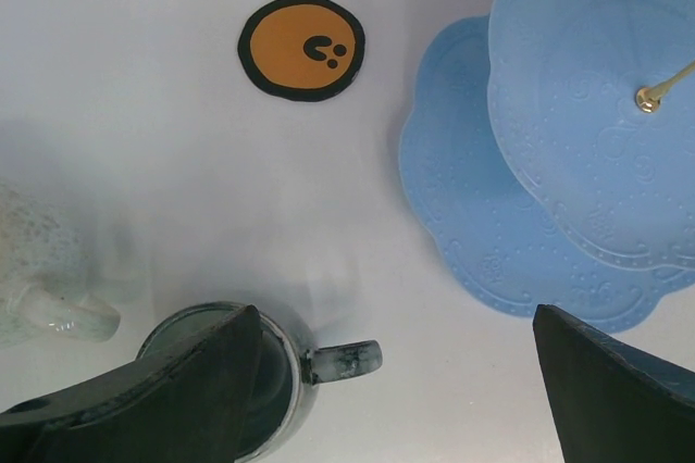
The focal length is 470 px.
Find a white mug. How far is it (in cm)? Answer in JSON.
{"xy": [14, 250], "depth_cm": 22.3}
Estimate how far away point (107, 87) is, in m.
0.316
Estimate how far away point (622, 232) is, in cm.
24.2
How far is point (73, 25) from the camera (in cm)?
31.8
